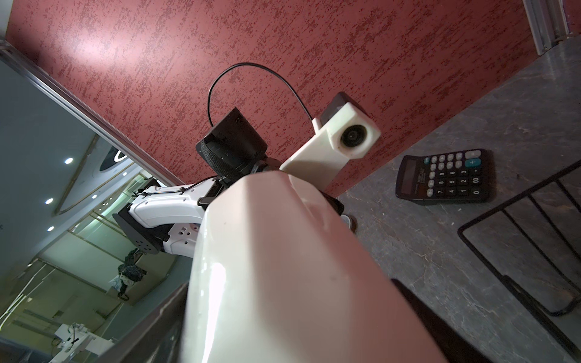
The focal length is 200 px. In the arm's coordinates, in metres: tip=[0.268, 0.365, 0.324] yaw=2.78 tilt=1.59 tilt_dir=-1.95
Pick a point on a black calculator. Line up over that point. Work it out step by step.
Black calculator: pixel (451, 177)
Going straight down, the gripper lands: below the picture
Error right in the picture: about 0.187 m
Error up in the picture: about 0.291 m
Picture right, in the arm's axes = (cos(yaw), sin(yaw)) = (cos(2.78), sin(2.78)) = (-0.935, 0.354)
Picture up, in the arm's axes = (-sin(yaw), cos(yaw)) = (-0.354, -0.935)
Move = error right * picture right + error up * picture up = 0.187 * (-0.935, 0.354) + 0.291 * (-0.354, -0.935) = (-0.278, -0.206) m
Goal = tip + move = (0.268, 0.365) + (-0.278, -0.206) = (-0.010, 0.159) m
Length of the move = sqrt((-0.278)^2 + (-0.206)^2) = 0.346 m
Lined up already (within 0.02 m)? 0.346 >= 0.02, so no
